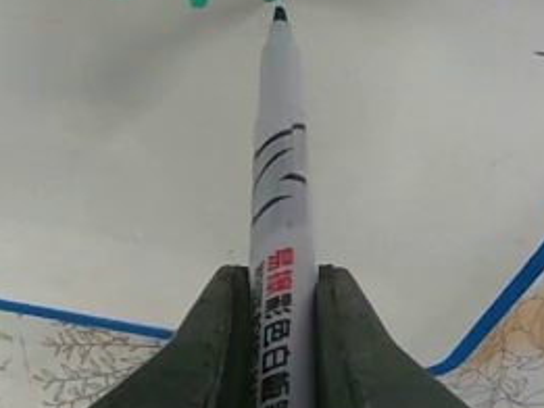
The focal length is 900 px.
[INFO] the spot at pixel column 353, row 332 z distance from camera (m): 0.109
[INFO] true distance the spot at pixel column 57, row 1 to the spot at pixel column 426, row 109 (m): 0.089
[INFO] direct distance the spot at pixel column 353, row 332–the spot at pixel column 82, row 398 (m): 0.244
[INFO] d(the spot at pixel column 419, row 105, the spot at pixel column 467, row 90) (m): 0.012
[INFO] more distant of the spot at pixel column 82, row 398 / the spot at pixel column 447, row 34: spot at pixel column 82, row 398
[INFO] estimated depth of the spot at pixel column 426, row 109 (m): 0.217
[INFO] depth to the spot at pixel column 57, row 1 (m): 0.195
[INFO] the spot at pixel column 419, row 105 distance from viewpoint (m): 0.217
